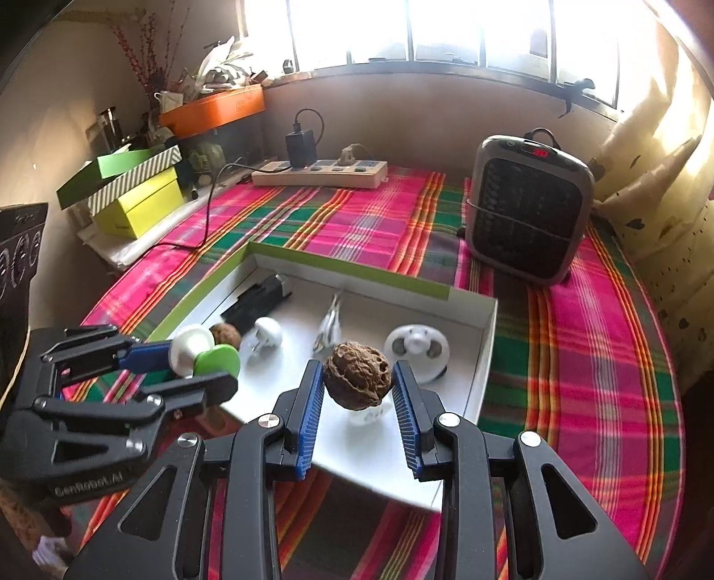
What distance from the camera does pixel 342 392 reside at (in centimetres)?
10.6

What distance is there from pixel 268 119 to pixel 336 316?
0.627m

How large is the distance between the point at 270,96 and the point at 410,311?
0.648 meters

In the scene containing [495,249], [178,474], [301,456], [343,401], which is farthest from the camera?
[495,249]

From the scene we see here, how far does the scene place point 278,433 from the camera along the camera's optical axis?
2.95 inches

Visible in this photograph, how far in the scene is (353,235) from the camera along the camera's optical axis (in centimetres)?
31.7

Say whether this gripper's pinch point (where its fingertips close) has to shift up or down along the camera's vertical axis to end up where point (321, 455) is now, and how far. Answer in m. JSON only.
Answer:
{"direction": "down", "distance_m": 0.060}

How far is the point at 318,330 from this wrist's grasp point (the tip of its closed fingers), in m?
0.097

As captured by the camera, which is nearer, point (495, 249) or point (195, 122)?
point (495, 249)

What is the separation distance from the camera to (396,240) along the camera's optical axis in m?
0.305

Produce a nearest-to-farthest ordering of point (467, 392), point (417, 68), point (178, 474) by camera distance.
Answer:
point (178, 474) → point (467, 392) → point (417, 68)

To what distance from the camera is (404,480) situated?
135 mm

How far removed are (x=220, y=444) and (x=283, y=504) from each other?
99mm

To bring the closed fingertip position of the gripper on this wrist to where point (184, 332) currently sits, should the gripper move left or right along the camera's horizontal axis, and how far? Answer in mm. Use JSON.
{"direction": "left", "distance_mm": 96}

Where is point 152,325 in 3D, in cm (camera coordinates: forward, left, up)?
(24.4, 22.4, -2.8)

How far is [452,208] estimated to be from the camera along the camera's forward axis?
35.6 centimetres

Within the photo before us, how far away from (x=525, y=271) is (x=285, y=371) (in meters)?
0.231

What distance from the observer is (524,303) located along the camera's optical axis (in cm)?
22.3

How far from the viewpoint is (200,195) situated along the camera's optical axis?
0.512m

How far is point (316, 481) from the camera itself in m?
0.140

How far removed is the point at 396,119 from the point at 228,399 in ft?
1.815

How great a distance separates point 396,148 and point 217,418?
1.812 feet

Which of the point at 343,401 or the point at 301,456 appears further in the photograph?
the point at 343,401

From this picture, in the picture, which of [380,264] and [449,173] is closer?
[380,264]

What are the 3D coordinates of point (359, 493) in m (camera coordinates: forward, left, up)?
(0.134, -0.003, -0.115)

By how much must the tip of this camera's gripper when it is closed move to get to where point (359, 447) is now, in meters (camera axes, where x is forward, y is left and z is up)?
(0.024, -0.002, -0.055)

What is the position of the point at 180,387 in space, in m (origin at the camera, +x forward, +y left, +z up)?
(0.104, 0.081, -0.041)
